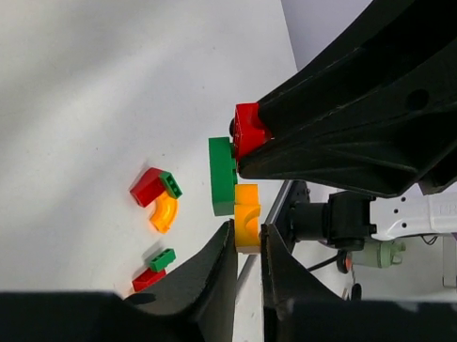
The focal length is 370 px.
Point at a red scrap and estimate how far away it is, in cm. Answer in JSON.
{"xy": [251, 134], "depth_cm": 15.4}
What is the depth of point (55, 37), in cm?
24.4
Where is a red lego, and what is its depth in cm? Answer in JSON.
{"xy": [149, 188], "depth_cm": 30.3}
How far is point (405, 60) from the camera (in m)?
0.141
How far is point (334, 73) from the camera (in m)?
0.149
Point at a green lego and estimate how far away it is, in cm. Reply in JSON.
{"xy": [224, 178], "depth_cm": 15.6}
